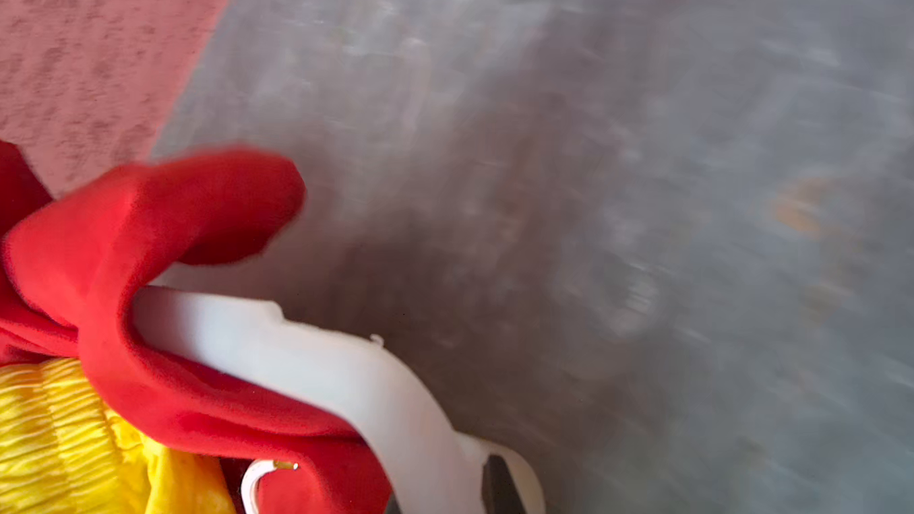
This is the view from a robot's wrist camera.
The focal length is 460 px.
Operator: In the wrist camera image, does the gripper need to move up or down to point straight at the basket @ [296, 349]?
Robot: Up.
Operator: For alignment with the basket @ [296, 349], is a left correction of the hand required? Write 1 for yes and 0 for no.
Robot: 1
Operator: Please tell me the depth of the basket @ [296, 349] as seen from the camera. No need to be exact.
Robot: 3 inches.
